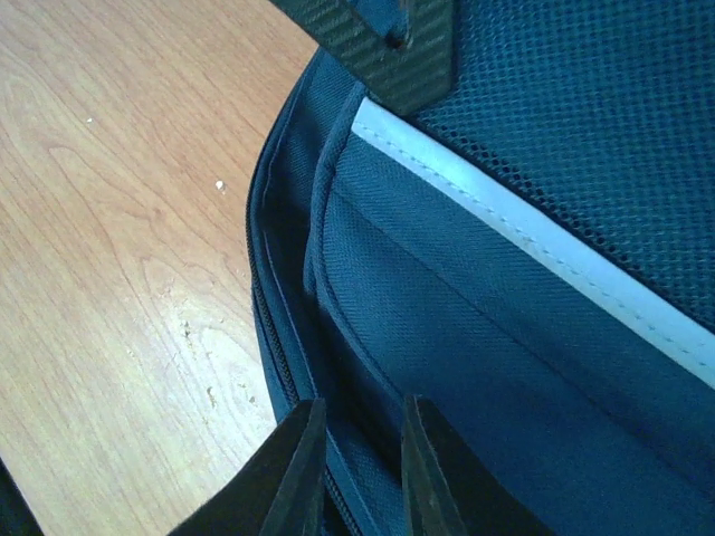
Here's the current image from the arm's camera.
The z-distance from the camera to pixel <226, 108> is 226 millimetres.
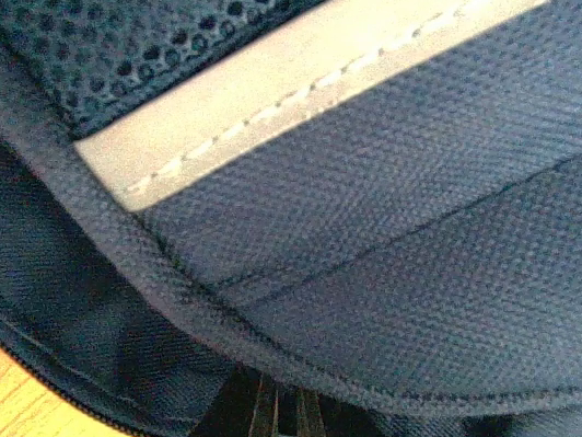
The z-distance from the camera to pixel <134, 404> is 96 millimetres.
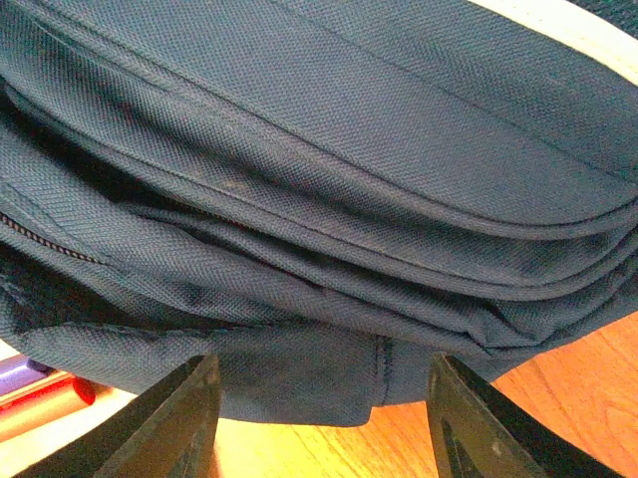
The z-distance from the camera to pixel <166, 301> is 105 millimetres.
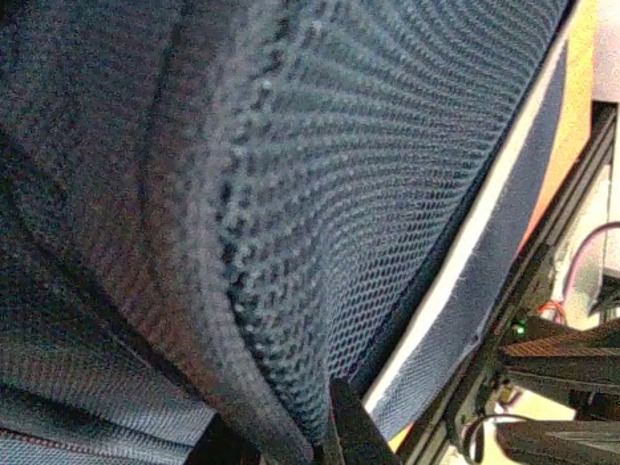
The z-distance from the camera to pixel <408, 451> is 366 millimetres.
